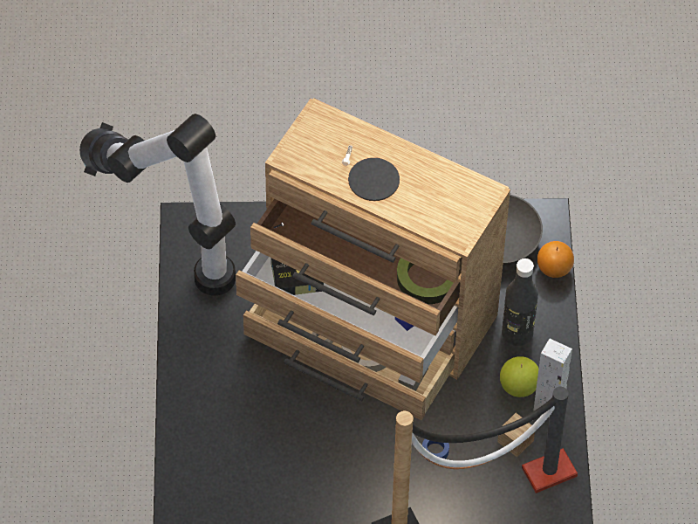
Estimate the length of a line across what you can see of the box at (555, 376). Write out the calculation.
Actual size ~ 5.2 cm
Edge pixels: (538, 374), (567, 378)
Apparent size = sqrt((567 - 538)**2 + (378 - 374)**2) = 29 px
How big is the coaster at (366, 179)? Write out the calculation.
Actual size ~ 9.0 cm
Edge pixels: (348, 179), (399, 179)
Apparent size = 399 - 348 = 51 px
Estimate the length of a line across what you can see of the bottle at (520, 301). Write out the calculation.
Actual size ~ 5.8 cm
Edge pixels: (505, 300), (537, 304)
Apparent size = sqrt((537 - 505)**2 + (304 - 300)**2) = 32 px
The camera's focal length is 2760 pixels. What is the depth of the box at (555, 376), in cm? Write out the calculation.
Depth = focal length * actual size / apparent size = 2760 * 5.2 / 29 = 494.9 cm
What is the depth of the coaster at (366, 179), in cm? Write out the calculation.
Depth = focal length * actual size / apparent size = 2760 * 9.0 / 51 = 487.1 cm
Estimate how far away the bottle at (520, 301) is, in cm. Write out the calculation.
Depth = focal length * actual size / apparent size = 2760 * 5.8 / 32 = 500.2 cm
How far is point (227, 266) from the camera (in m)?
5.252
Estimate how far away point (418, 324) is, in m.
4.911
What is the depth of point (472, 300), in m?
4.994
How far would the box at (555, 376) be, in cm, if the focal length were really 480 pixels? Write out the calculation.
Depth = focal length * actual size / apparent size = 480 * 5.2 / 29 = 86.1 cm
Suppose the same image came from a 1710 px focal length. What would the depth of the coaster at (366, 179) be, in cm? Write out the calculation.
Depth = focal length * actual size / apparent size = 1710 * 9.0 / 51 = 301.8 cm
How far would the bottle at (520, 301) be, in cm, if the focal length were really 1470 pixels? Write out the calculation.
Depth = focal length * actual size / apparent size = 1470 * 5.8 / 32 = 266.4 cm
